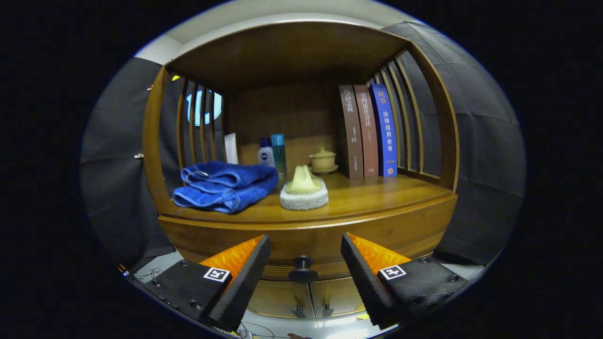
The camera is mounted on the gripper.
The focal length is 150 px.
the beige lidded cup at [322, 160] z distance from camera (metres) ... 0.418
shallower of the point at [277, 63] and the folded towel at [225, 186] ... folded towel at [225, 186]
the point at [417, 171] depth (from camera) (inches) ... 11.1
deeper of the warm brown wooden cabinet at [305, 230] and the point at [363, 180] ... point at [363, 180]
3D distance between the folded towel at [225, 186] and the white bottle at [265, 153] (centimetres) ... 24.5
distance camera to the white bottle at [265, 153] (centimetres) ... 46.2
